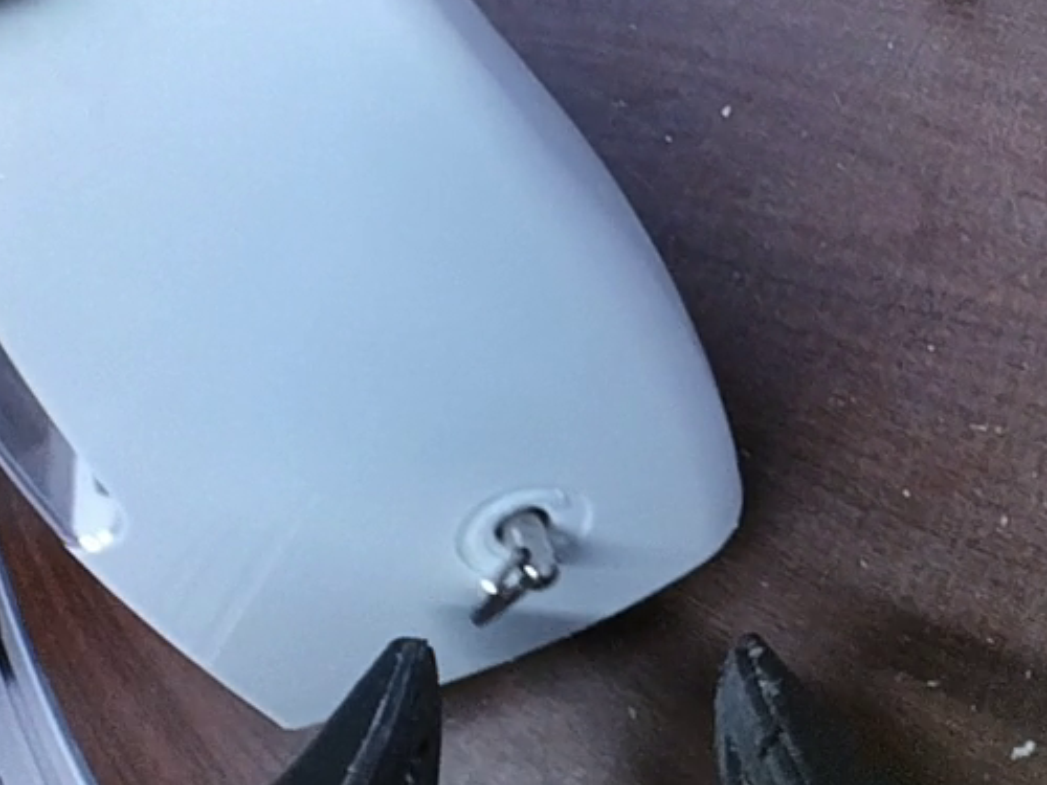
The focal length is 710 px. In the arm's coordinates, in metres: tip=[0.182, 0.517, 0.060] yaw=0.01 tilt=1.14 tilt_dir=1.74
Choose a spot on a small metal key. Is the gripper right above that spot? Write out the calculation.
Small metal key: pixel (532, 568)
Going straight down, the gripper lands at: (653, 703)
Error right in the image: about -0.003 m
Error up in the image: about 0.013 m
Image right, in the arm's axes = (cos(yaw), sin(yaw)) = (cos(0.01), sin(0.01)) = (1.000, 0.010)
Image up, in the arm's axes = (-sin(yaw), cos(yaw)) = (-0.010, 1.000)
Move = error right * image right + error up * image up = -0.003 * (1.000, 0.010) + 0.013 * (-0.010, 1.000) = (-0.003, 0.013) m
Target = tip + move = (0.182, 0.517) + (-0.003, 0.013) = (0.179, 0.530) m
Length of the move = sqrt((-0.003)^2 + 0.013^2) = 0.013 m
Lined up (within 0.02 m)? 0.013 < 0.02, so yes
